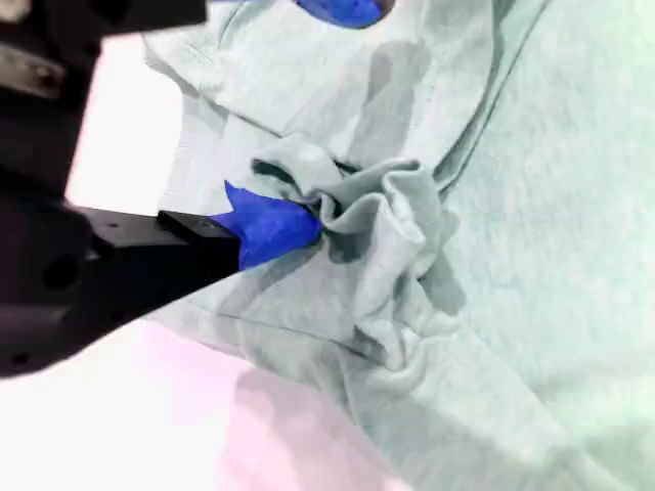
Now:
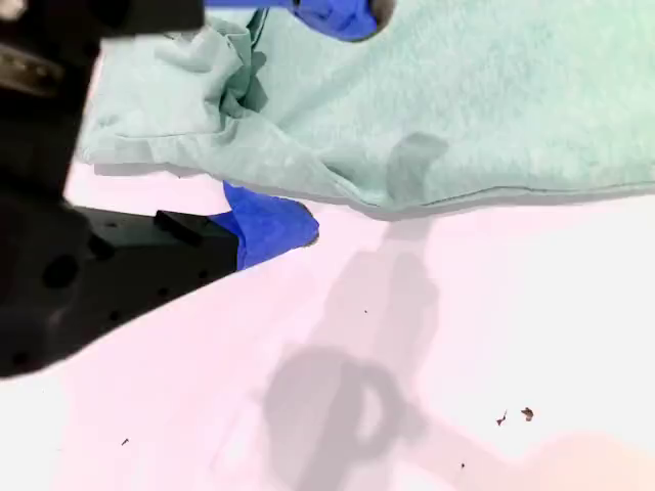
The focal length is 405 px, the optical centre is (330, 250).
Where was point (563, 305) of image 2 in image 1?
out of view
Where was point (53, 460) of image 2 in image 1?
out of view
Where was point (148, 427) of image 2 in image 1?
out of view
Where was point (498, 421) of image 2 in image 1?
out of view
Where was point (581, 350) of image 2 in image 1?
out of view
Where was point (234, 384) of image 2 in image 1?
out of view
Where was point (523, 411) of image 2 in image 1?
out of view
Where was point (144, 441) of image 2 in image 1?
out of view
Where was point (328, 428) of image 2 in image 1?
out of view
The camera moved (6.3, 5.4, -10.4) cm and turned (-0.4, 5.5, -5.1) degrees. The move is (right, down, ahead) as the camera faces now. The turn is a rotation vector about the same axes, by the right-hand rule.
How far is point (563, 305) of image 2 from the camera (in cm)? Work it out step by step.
In image 1: out of view, so can't triangulate
Depth ≈ 10.2 cm
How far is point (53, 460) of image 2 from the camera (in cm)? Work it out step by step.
In image 1: out of view, so can't triangulate
Depth ≈ 21.0 cm
